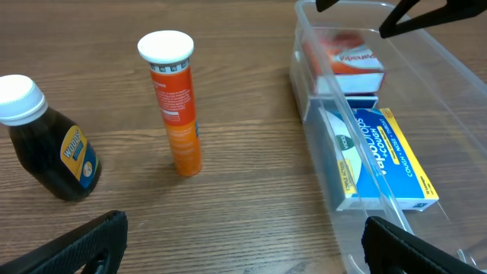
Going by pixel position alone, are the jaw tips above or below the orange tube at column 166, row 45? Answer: Below.
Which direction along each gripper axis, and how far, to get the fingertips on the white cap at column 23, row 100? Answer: Left by 14.0 centimetres; up by 2.5 centimetres; forward by 7.9 centimetres.
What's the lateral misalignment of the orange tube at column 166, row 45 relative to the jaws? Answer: Left by 4.8 centimetres.
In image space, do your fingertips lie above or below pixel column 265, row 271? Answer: Above.
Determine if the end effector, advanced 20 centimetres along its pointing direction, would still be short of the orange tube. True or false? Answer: False.
